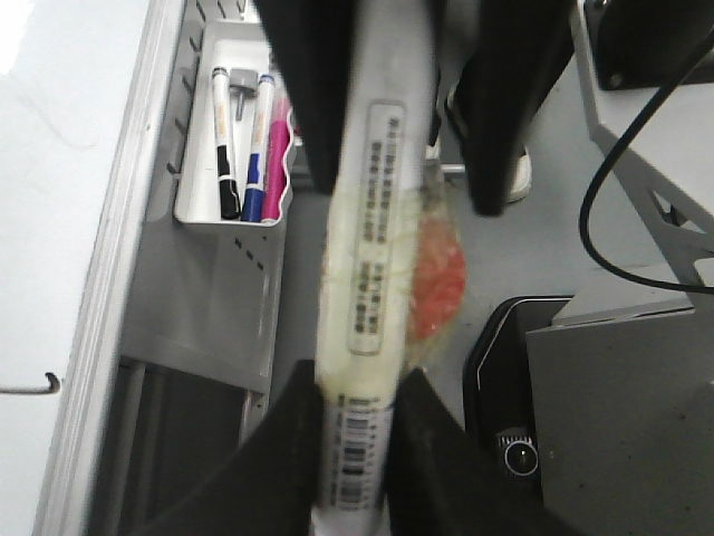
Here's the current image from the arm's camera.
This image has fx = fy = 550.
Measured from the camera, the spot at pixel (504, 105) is 0.080 m away.
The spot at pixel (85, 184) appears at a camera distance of 0.270 m.
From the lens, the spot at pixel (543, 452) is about 0.800 m away.
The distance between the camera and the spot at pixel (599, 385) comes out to 0.666 m.
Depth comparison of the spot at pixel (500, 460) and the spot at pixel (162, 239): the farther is the spot at pixel (500, 460).
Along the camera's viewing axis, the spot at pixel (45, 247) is 0.252 m out.
